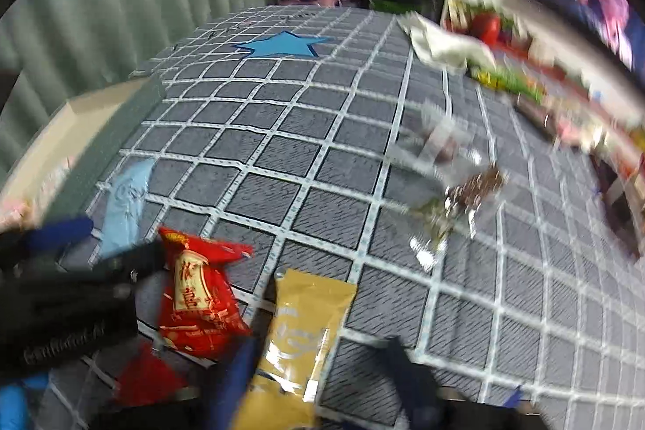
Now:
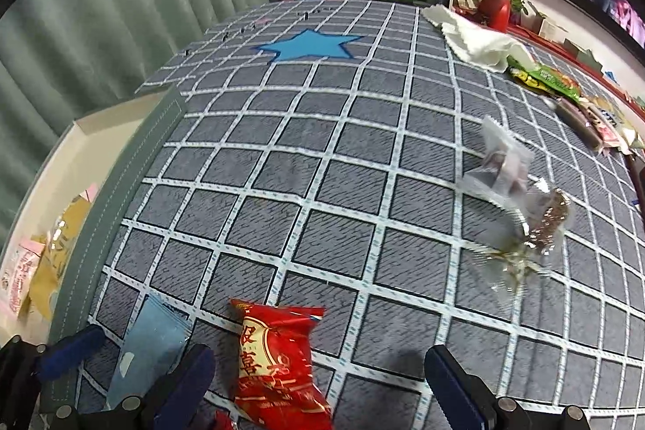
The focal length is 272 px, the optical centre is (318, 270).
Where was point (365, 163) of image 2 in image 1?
[303, 137]
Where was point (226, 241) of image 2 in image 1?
[175, 197]
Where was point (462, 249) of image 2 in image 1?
[381, 207]
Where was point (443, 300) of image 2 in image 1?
[355, 248]
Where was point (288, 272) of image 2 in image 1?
[219, 219]
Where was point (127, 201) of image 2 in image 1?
[101, 168]
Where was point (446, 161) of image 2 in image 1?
[380, 138]
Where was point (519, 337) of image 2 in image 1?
[440, 292]
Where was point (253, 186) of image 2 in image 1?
[206, 155]
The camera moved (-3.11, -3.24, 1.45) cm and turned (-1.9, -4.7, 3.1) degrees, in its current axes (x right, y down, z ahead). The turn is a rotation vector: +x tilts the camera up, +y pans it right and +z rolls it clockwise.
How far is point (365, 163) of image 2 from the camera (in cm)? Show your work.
Match in image 1: (303, 137)
Lens distortion: too large to triangulate
Estimated depth: about 15.9 cm
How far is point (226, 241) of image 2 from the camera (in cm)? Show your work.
Match in image 1: (175, 197)
Lens distortion: too large to triangulate
Estimated depth: about 14.9 cm
